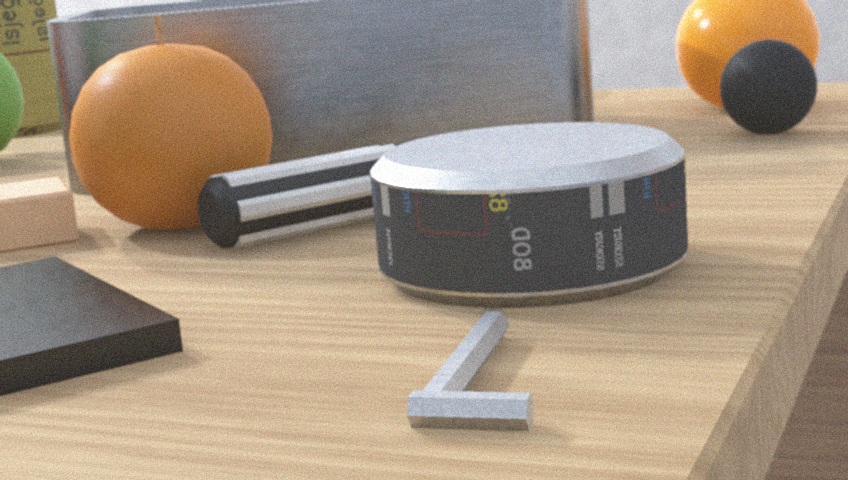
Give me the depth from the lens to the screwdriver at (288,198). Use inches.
16.3 inches.
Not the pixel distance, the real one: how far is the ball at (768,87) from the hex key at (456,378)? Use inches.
12.3 inches.
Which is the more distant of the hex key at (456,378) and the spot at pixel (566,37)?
The spot at pixel (566,37).
